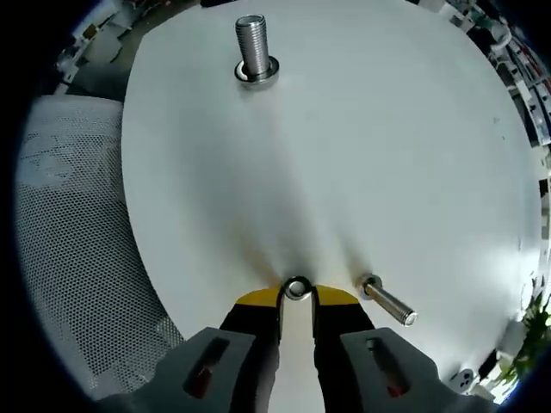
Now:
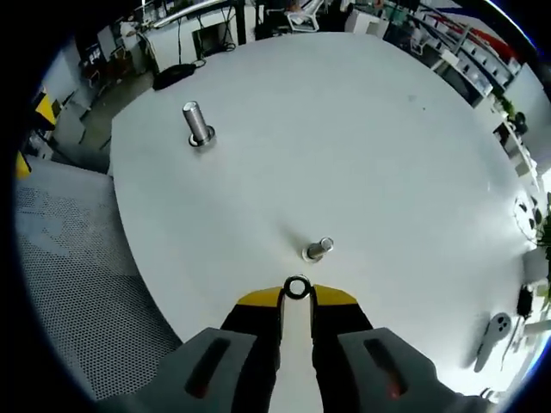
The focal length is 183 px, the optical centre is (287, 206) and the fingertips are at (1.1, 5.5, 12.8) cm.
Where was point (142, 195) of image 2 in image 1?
[154, 137]
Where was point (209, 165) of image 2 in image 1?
[258, 114]
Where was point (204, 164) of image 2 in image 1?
[251, 111]
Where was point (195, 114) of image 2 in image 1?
[256, 34]
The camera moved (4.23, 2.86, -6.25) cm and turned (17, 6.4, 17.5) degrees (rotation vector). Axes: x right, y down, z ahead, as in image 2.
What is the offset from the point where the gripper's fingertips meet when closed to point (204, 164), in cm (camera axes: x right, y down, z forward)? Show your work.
Match in image 1: (251, 111)
Lens distortion: too large to triangulate
Depth by eye ≈ 20.4 cm
Right of the camera ≈ -10.3 cm
Down from the camera ≈ -5.2 cm
From the fingertips = (right, down, depth) − fingertips = (-10.3, -5.2, 20.4) − (1.1, 5.5, 12.8) = (-11.4, -10.7, 7.6) cm
Is that point where the fingertips would close? no
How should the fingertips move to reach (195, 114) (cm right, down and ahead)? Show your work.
Match in image 1: (256, 34)
Lens distortion: too large to triangulate
Depth by eye ≈ 16.1 cm
Right of the camera ≈ -10.0 cm
Down from the camera ≈ -9.9 cm
From the fingertips = (right, down, depth) − fingertips = (-10.0, -9.9, 16.1) − (1.1, 5.5, 12.8) = (-11.1, -15.4, 3.3) cm
Is that point where the fingertips would close? no
